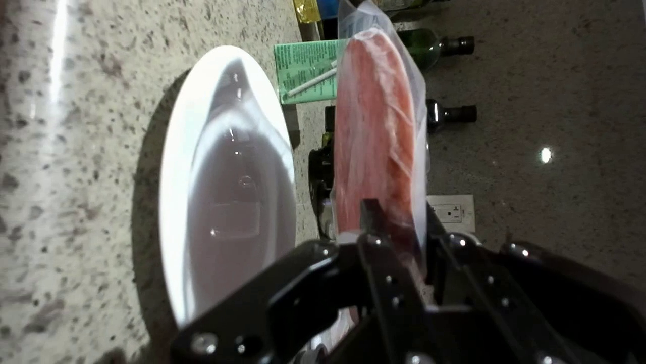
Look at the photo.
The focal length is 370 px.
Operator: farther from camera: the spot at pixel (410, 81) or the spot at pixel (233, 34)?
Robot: the spot at pixel (233, 34)
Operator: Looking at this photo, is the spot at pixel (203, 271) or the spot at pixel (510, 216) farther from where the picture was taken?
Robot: the spot at pixel (510, 216)
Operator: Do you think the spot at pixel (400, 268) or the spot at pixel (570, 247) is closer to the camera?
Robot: the spot at pixel (400, 268)
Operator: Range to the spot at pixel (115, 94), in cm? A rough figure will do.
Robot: around 17 centimetres
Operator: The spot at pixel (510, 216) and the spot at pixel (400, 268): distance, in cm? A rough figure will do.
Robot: around 65 centimetres
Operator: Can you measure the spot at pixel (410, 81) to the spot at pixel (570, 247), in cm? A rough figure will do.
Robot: around 66 centimetres
